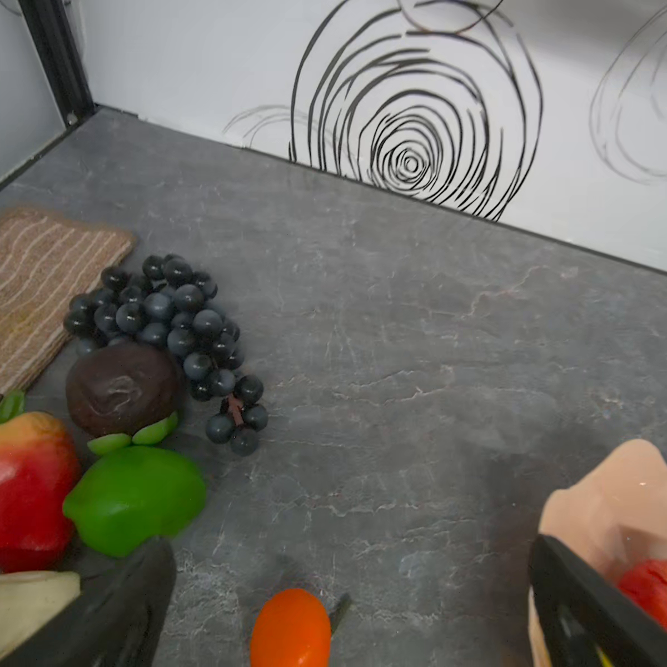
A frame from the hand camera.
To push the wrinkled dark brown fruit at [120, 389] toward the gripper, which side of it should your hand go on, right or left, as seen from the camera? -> left
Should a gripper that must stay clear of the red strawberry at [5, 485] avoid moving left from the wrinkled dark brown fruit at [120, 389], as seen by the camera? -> yes
